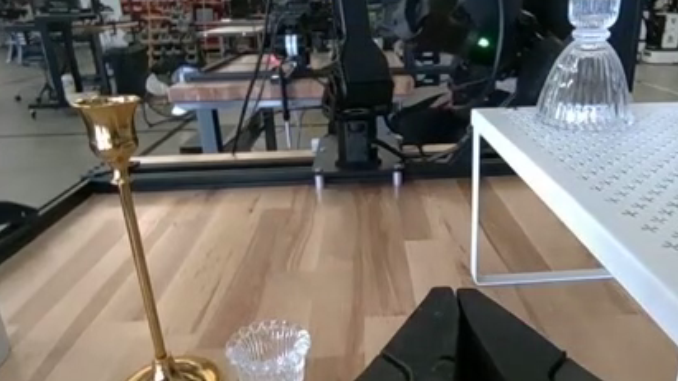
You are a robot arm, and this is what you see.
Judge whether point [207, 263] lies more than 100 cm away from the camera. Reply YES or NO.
NO
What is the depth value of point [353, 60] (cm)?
70.8 cm
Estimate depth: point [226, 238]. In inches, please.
24.4 in
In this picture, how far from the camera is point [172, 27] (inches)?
151.2 in
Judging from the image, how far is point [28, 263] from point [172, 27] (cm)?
354.0 cm
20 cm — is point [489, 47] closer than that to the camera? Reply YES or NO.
NO
